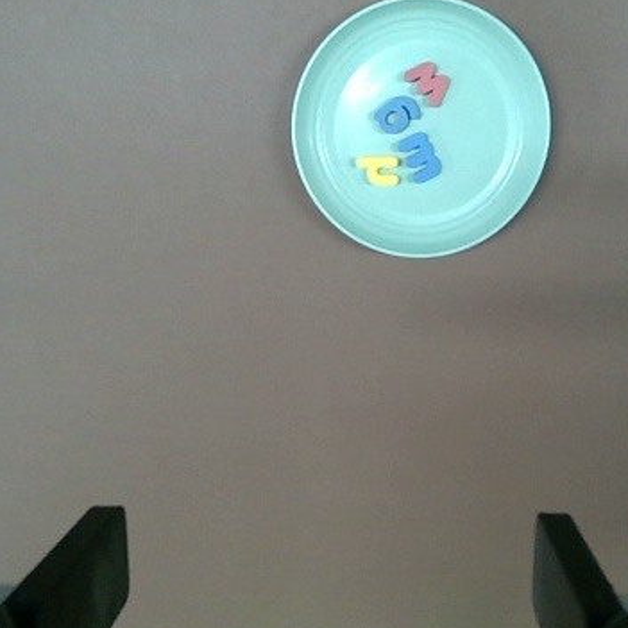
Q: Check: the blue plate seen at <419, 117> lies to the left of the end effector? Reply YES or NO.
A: NO
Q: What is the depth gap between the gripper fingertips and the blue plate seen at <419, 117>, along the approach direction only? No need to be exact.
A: 0.40 meters or so.
